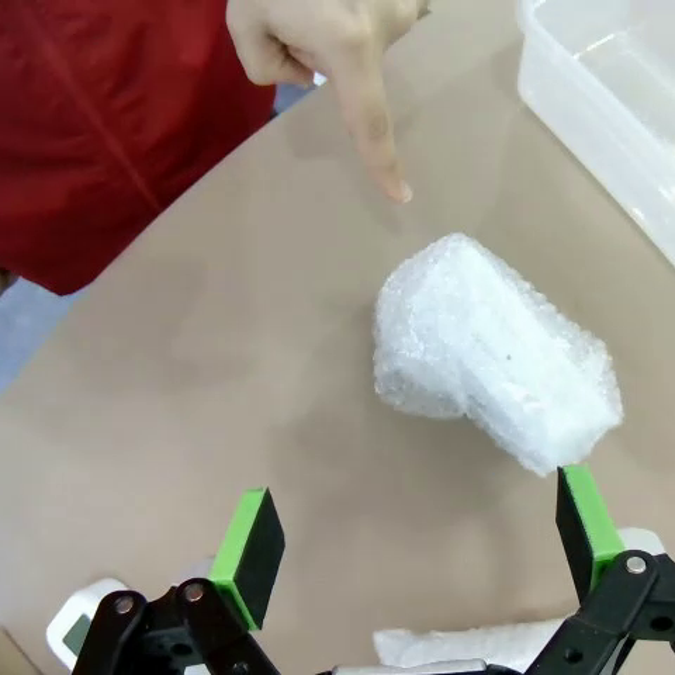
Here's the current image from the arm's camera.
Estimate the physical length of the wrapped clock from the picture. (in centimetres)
approximately 14.8 cm
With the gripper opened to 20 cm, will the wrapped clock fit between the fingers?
yes
